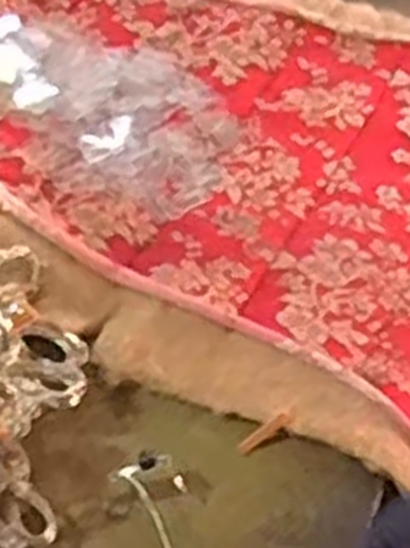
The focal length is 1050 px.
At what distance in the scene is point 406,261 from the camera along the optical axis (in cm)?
42.7

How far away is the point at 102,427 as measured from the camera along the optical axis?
1.249 feet

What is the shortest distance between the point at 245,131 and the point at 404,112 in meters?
0.07

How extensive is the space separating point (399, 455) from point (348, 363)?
0.131 feet

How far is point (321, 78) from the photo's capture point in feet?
1.61

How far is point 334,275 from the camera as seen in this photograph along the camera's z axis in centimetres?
41.9

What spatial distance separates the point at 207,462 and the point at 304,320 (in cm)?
6.9

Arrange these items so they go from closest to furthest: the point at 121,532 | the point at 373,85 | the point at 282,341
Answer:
the point at 121,532 → the point at 282,341 → the point at 373,85

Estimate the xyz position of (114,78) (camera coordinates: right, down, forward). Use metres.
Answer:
(-0.040, -0.087, 0.475)

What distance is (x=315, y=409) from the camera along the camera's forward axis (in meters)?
0.38

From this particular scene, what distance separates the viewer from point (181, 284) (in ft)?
1.34

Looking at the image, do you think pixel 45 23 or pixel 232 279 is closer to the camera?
pixel 232 279

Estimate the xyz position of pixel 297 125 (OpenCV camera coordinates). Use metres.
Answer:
(0.041, -0.066, 0.472)

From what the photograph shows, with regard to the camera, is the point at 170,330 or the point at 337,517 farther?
the point at 170,330

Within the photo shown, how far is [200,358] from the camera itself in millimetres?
391

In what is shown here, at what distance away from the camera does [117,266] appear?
408mm

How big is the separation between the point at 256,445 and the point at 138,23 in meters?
0.23

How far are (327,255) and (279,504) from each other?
11.0 cm

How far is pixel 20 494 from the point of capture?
34.8 cm

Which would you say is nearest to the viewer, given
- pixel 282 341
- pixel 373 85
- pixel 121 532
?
pixel 121 532

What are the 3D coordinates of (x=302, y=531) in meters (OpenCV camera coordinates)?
(0.033, 0.088, 0.355)

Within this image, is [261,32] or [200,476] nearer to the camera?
[200,476]

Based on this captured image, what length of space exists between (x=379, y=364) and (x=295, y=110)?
0.458 feet
